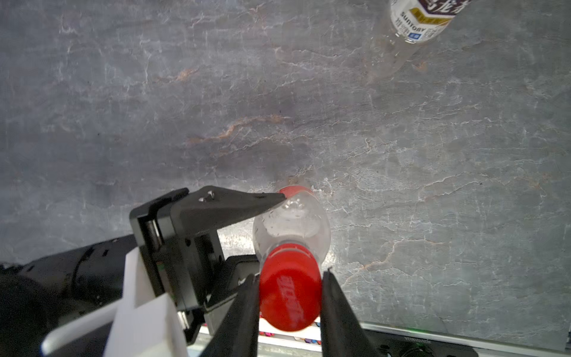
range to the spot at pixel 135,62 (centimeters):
32.8
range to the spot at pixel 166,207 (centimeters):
14.5
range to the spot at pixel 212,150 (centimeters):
33.1
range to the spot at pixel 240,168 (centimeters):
33.1
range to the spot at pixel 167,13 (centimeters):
32.3
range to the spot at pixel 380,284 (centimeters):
33.4
